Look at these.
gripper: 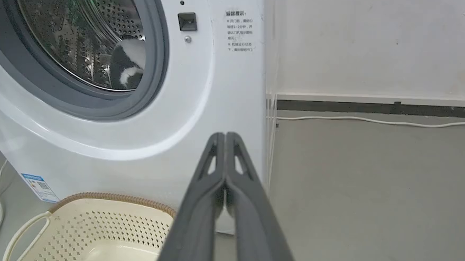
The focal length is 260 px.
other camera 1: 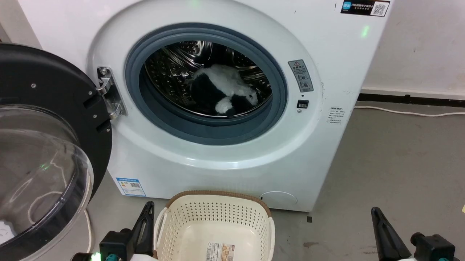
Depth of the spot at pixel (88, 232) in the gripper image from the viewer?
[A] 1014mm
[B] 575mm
B
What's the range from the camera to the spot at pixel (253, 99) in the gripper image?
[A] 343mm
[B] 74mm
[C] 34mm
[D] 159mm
A
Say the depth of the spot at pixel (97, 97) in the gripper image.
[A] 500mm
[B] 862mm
A
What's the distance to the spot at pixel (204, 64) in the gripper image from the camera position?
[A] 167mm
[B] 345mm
B
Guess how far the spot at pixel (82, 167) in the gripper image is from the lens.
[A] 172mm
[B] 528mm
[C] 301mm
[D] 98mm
B
